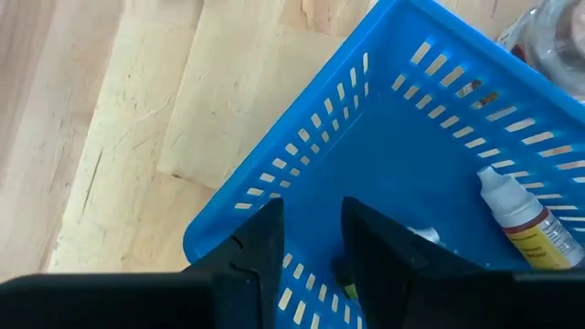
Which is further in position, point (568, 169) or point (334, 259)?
point (334, 259)

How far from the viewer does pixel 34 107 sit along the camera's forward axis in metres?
0.172

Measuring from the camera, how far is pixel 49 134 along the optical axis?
17.0 centimetres

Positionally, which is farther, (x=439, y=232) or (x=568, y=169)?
(x=439, y=232)

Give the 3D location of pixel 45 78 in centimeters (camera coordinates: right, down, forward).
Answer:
(-14.5, -5.1, 17.2)

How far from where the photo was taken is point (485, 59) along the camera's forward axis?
0.090 meters

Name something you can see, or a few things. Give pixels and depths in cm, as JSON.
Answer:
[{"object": "small white-capped dropper bottle", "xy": [516, 217], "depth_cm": 12.2}, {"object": "blue perforated basket", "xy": [401, 119], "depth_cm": 14.4}]

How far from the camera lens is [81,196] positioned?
16.5 cm

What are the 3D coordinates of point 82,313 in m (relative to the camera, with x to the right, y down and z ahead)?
(-0.025, 0.018, 0.036)

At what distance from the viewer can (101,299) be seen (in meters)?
0.035

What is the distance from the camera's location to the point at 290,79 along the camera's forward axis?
154mm

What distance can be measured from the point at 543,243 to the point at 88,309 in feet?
0.505

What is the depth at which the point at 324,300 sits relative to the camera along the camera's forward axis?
14.1 cm

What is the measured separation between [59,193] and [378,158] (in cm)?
17.7

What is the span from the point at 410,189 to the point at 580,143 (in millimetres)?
63

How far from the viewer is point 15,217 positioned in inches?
6.66

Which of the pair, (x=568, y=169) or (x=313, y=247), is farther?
(x=313, y=247)

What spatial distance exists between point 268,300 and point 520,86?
97 mm
